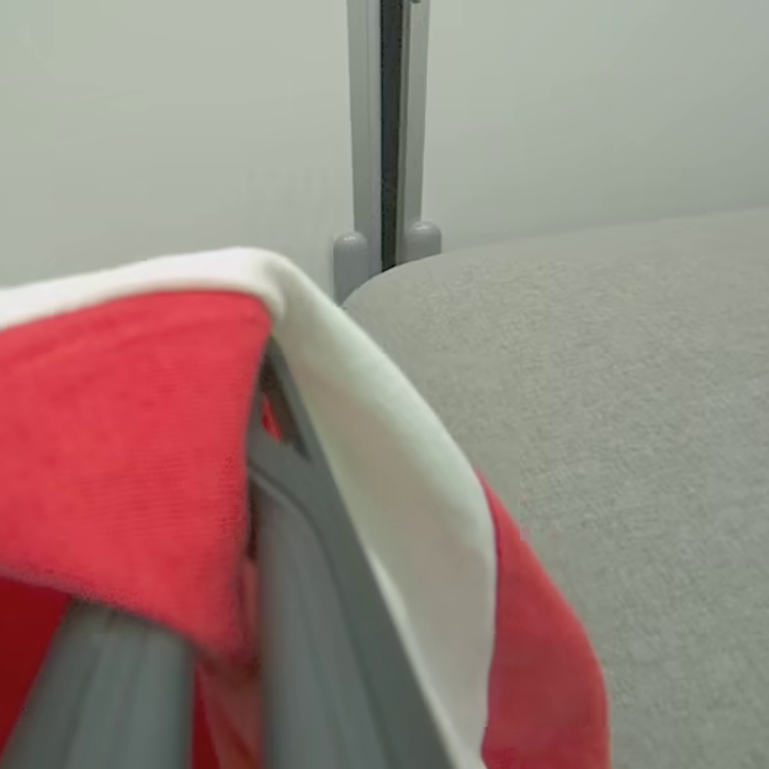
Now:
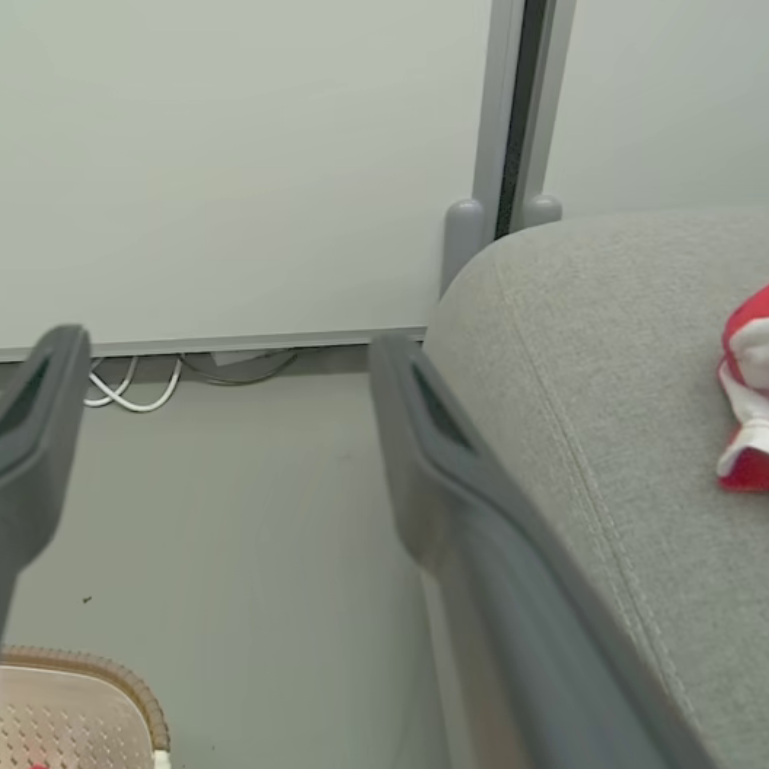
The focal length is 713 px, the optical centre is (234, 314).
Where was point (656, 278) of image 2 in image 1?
[505, 317]
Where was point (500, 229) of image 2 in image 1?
[386, 261]
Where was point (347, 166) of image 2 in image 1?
[227, 210]
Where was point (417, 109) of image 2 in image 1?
[288, 149]
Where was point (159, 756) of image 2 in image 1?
out of view
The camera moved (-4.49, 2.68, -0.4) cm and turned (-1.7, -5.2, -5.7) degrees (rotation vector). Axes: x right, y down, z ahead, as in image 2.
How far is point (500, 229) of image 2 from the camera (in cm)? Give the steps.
Match in image 1: (386, 261)
Lens distortion: small
Without the rotation = (386, 261) rotated by (1.7, 5.2, 5.7) degrees = (461, 257)
Disparity in x = 461 - 500 = -39 px
Pixels from centre = 461 - 234 = 227 px
Depth = (focal length * move right - pixels from centre * move ahead) / disparity = (713 * (-4.49) - 227 * (-0.4)) / (-39) = (-3201.37 - (-90.8)) / (-39) = -3110.57 / (-39) = 79.8 cm
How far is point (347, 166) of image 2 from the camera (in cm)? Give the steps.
Match in image 1: (227, 210)
Lens distortion: small
Without the rotation = (227, 210) rotated by (1.7, 5.2, 5.7) degrees = (303, 191)
Disparity in x = 303 - 347 = -44 px
Pixels from centre = 303 - 234 = 69 px
Depth = (focal length * move right - pixels from centre * move ahead) / disparity = (713 * (-4.49) - 69 * (-0.4)) / (-44) = (-3201.37 - (-27.6)) / (-44) = -3173.77 / (-44) = 72.1 cm
